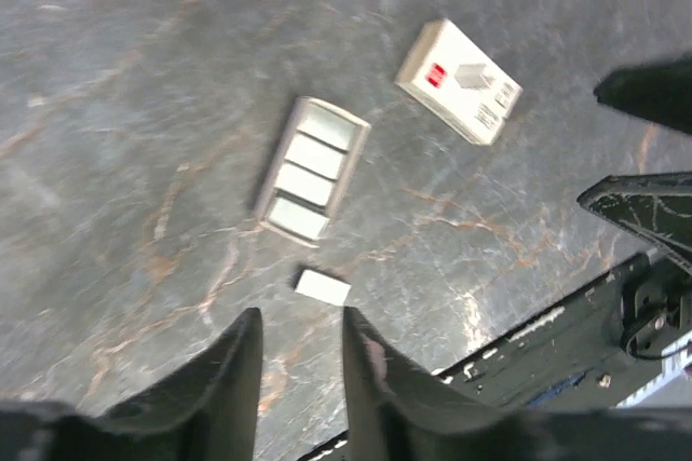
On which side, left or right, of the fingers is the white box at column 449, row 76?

right

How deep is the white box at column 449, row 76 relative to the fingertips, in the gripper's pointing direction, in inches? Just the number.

4.4

